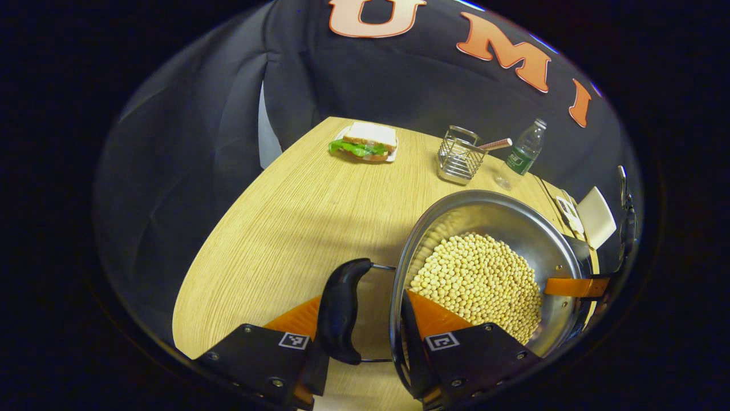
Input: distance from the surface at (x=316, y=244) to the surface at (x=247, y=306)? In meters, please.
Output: About 0.125 meters, straight-line.
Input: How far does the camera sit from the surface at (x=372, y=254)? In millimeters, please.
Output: About 217 millimeters from the camera.
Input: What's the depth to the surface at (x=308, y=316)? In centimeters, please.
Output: I'd estimate 9.0 centimeters.
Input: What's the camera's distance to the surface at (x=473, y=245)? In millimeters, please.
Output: Roughly 191 millimeters.
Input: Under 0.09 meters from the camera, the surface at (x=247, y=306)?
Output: nope
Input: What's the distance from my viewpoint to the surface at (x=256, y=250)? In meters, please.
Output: Close to 0.194 meters.
